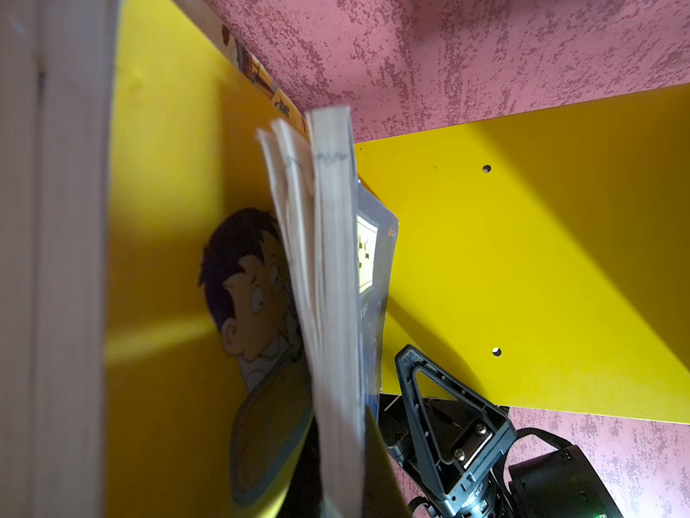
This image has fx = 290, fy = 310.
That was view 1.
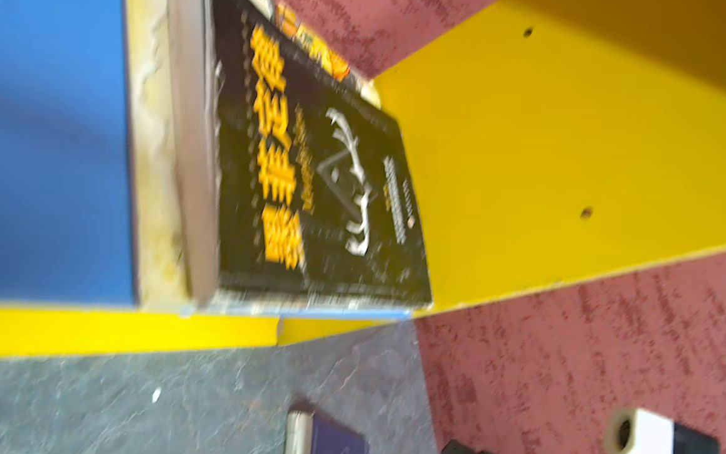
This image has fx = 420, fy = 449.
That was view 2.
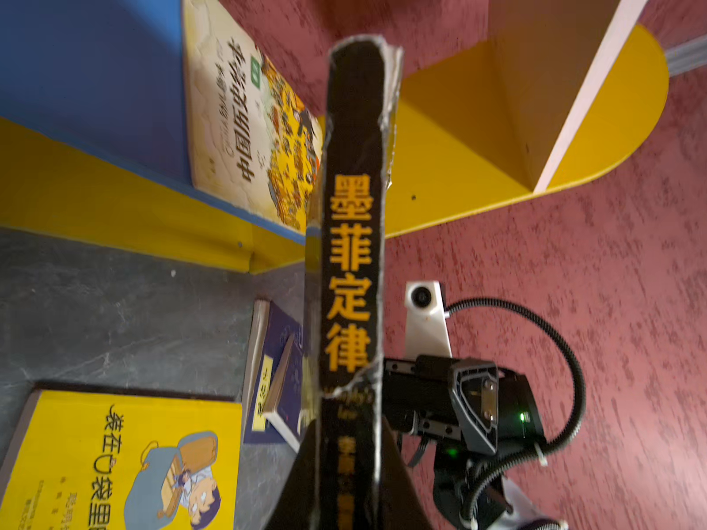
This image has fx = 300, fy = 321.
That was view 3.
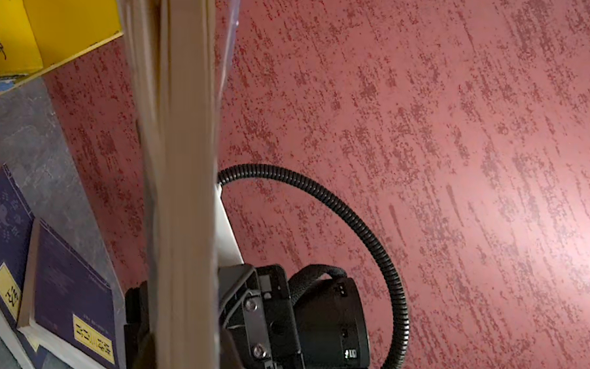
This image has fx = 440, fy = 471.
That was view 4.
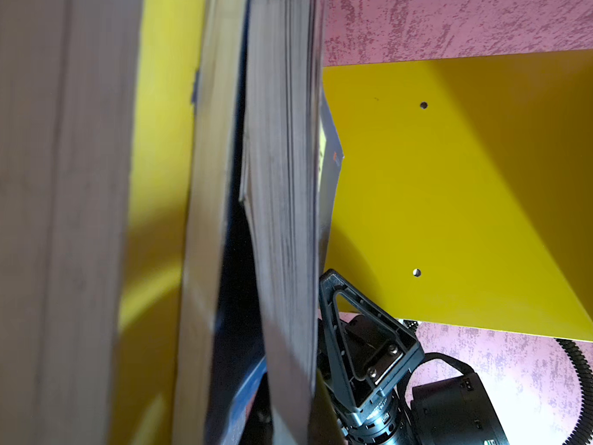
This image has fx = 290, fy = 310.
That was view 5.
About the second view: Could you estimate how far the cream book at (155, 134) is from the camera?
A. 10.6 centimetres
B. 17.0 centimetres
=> B
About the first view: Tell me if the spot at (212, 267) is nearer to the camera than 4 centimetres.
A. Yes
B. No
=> B
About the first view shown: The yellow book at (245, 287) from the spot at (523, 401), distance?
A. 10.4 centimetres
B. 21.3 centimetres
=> B
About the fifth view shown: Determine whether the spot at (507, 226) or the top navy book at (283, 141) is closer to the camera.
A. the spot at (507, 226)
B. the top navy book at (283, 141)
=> B
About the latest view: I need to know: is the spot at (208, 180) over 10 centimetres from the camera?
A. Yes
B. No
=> B
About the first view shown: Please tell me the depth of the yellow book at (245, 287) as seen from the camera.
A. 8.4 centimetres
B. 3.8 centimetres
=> A
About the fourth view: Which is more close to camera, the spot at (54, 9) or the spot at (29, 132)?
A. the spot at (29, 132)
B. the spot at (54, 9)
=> B
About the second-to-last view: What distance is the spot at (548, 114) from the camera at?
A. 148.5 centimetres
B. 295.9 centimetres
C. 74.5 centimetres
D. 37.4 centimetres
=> C
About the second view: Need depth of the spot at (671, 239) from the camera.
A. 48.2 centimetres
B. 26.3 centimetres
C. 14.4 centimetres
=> B
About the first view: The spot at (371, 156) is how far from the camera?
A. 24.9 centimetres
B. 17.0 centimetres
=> A
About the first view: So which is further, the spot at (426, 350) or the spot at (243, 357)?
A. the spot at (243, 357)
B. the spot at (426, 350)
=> B
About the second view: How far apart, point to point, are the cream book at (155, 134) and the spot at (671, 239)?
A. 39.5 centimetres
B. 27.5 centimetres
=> B
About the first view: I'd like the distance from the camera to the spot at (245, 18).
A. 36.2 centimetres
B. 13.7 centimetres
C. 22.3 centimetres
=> C
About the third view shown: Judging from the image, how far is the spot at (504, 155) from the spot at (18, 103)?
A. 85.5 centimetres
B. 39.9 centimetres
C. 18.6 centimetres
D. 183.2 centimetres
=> B
